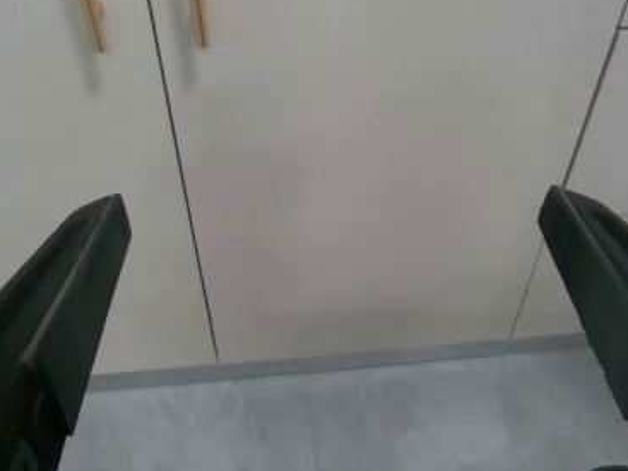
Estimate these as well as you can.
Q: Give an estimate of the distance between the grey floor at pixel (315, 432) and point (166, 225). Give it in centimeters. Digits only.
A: 36.8
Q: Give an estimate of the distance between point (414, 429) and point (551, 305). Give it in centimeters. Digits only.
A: 24.1
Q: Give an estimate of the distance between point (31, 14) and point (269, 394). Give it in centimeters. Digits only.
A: 56.5
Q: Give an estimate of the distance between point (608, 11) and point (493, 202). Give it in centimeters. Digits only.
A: 20.5
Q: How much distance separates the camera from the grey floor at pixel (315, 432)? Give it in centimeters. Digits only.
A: 74.1
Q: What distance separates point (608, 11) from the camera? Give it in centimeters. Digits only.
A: 47.0
